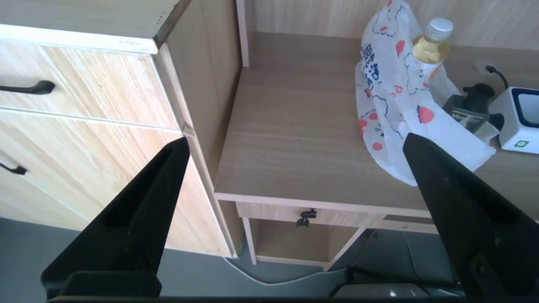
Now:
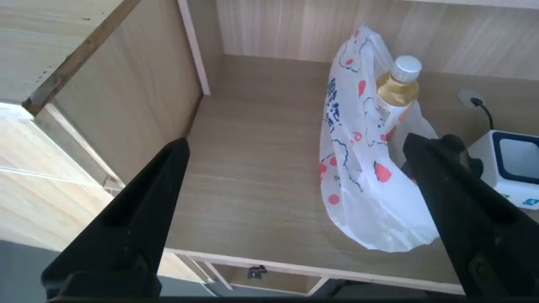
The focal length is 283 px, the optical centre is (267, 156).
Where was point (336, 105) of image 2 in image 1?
[375, 65]
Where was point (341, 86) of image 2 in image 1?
[378, 49]
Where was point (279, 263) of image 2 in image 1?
[331, 203]
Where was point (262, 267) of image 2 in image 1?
[313, 211]
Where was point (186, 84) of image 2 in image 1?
[232, 54]
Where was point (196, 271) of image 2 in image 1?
[226, 239]
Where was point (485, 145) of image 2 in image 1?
[505, 100]
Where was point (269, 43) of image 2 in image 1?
[299, 20]
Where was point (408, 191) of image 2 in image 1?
[452, 129]
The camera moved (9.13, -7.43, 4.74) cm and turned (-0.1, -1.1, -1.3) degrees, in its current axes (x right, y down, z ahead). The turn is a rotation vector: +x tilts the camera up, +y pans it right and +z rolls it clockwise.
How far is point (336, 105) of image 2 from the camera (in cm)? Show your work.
In image 1: (375, 65)
Lens distortion: small
With the camera's turn undone = (375, 65) rotated by (0.1, 1.1, 1.3) degrees = (383, 66)
Parallax in x = 383 − 336 = 47 px
Pixels from centre = 383 − 267 = 116 px
Depth = (focal length × move right − pixels from centre × move ahead) ÷ parallax = (283 × 9.13 − 116 × 4.74) ÷ 47 = (2583.79 − 549.84) ÷ 47 = 2033.95 ÷ 47 = 43.3 cm
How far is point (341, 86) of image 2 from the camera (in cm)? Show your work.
In image 1: (378, 49)
Lens distortion: small
With the camera's turn undone = (378, 49) rotated by (0.1, 1.1, 1.3) degrees = (387, 50)
Parallax in x = 387 − 341 = 46 px
Pixels from centre = 387 − 267 = 120 px
Depth = (focal length × move right − pixels from centre × move ahead) ÷ parallax = (283 × 9.13 − 120 × 4.74) ÷ 46 = (2583.79 − 568.8) ÷ 46 = 2014.99 ÷ 46 = 43.8 cm
